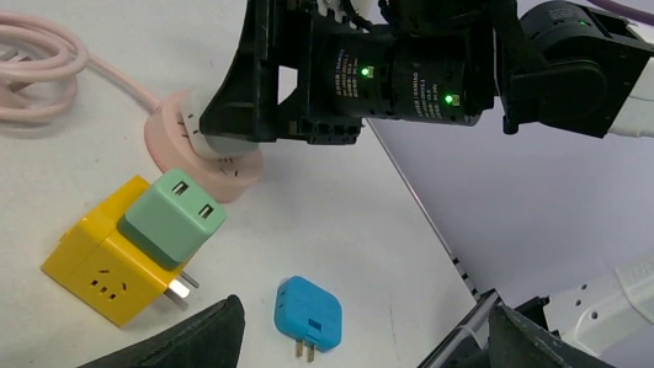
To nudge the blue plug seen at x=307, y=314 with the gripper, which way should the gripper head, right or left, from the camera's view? left
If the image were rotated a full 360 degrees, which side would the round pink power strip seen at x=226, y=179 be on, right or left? left
